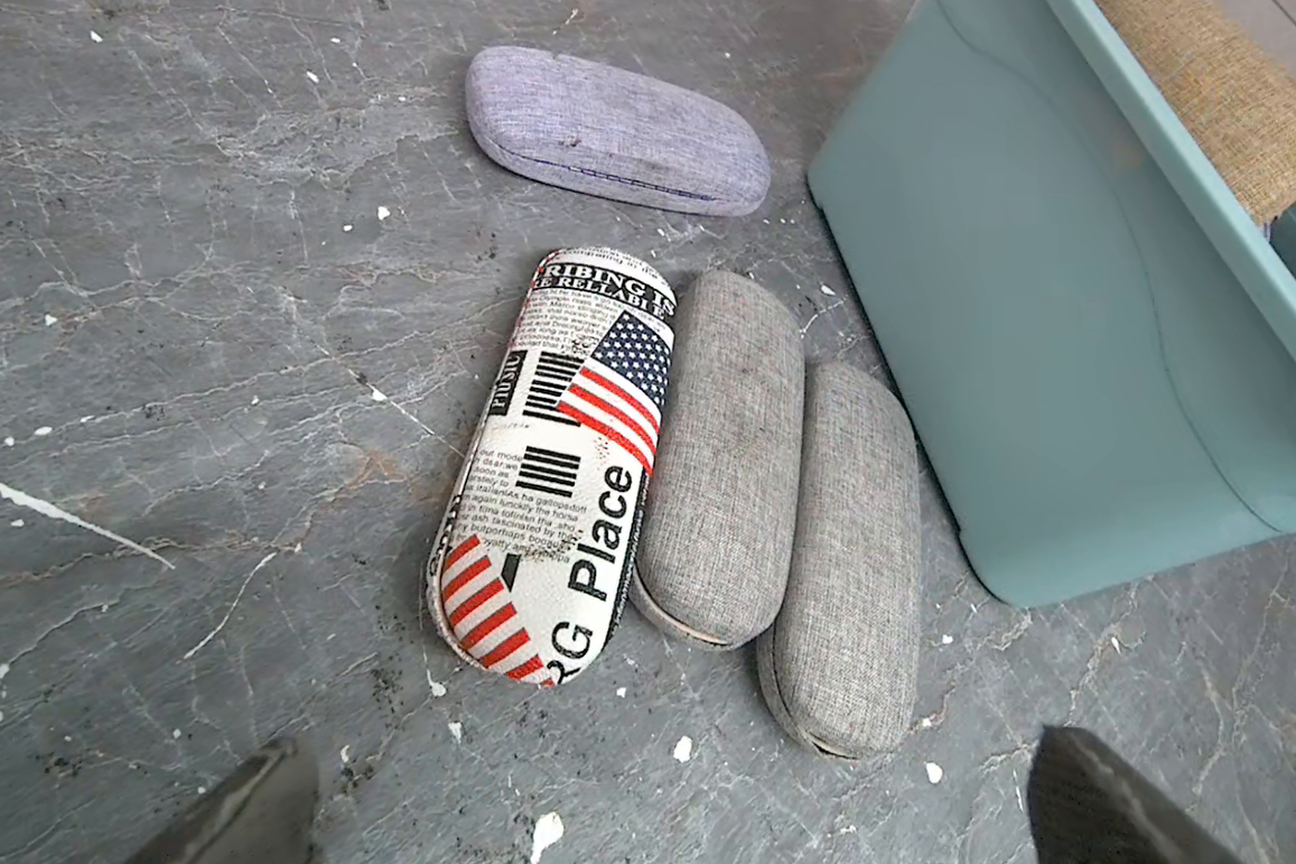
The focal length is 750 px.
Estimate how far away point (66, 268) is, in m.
0.234
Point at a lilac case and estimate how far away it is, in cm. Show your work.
Pixel: (613, 129)
Endpoints: (465, 97), (771, 171)
Size in the image = √((771 - 465)² + (171 - 97)²) = 315 px
Actual size ≈ 15.6 cm
Depth = focal length × actual size / size in the image = 750 × 15.6 / 315 = 37.1 cm
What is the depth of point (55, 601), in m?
0.193
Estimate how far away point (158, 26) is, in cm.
29.4
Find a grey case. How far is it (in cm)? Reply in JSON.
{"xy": [718, 455], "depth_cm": 27.6}
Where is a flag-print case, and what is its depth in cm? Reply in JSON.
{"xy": [562, 468], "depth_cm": 24.5}
